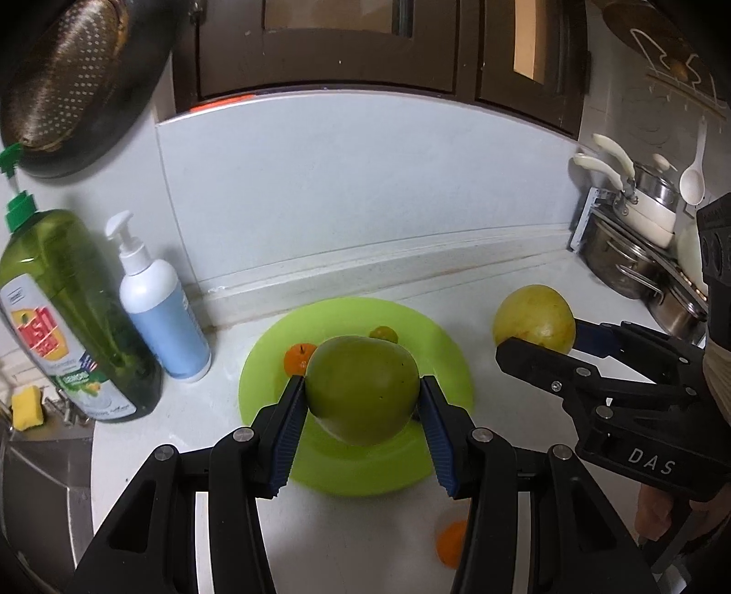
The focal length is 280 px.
Operator: How must the green apple at pixel (361, 384) translate in the camera frame (left/right, up/down, forward/back) to arrive where the dish soap bottle at pixel (153, 298) is?
A) 171 mm left, then 36 mm up, then 89 mm forward
B) 171 mm left, then 36 mm down, then 89 mm forward
C) 171 mm right, then 36 mm down, then 89 mm forward
D) 171 mm right, then 36 mm up, then 89 mm forward
Robot: A
Operator: Which way, left or right, should the small orange at pixel (298, 355) be dragged across the image to reach the dish soap bottle?
A) left
B) right
Robot: A
Operator: Imagine sliding the green plate at pixel (328, 464) to where the small orange at pixel (298, 355) is: how far left/right, up/down and forward/back does it go, by the camera's axes?
A) 31 mm left, then 83 mm down, then 48 mm forward
B) 31 mm right, then 83 mm up, then 48 mm forward
C) 31 mm left, then 83 mm up, then 48 mm forward
D) 31 mm right, then 83 mm down, then 48 mm forward
Robot: C
Operator: Is the green apple too wide to fit in the gripper, which opens to 20 mm?
A) No
B) Yes
Robot: B
